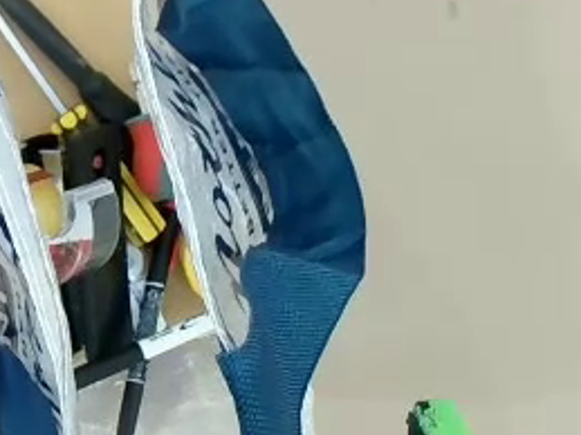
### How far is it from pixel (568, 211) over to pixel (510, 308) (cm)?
7.6 centimetres

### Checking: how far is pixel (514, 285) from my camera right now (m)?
0.509 metres

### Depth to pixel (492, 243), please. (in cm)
50.1 centimetres

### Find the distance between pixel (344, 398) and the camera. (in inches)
18.9 inches

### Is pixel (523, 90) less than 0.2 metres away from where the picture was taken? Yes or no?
no

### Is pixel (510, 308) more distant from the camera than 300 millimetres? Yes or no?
yes

